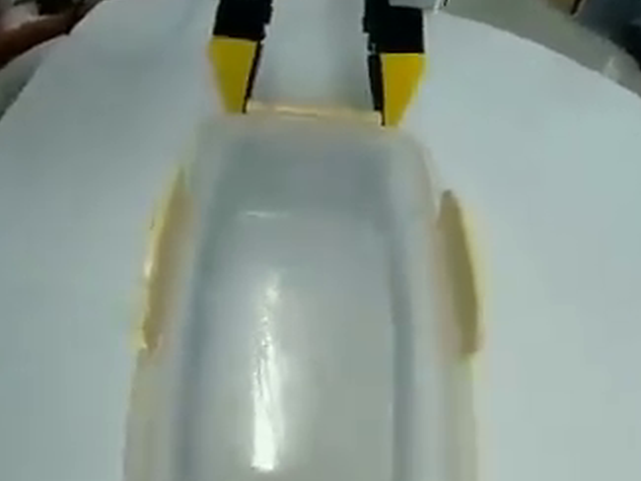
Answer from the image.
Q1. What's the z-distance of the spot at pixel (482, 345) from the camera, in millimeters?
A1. 215 mm.

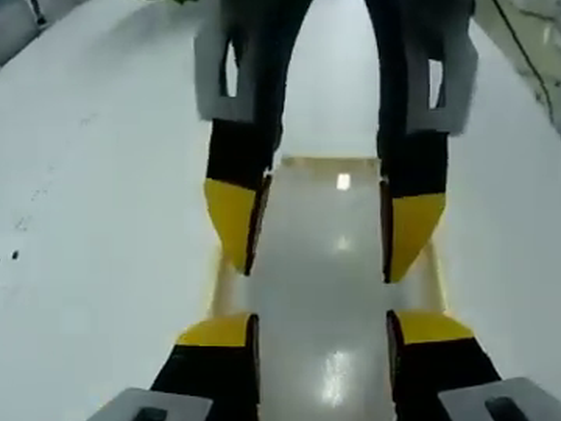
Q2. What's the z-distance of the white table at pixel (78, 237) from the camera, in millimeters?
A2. 271 mm.

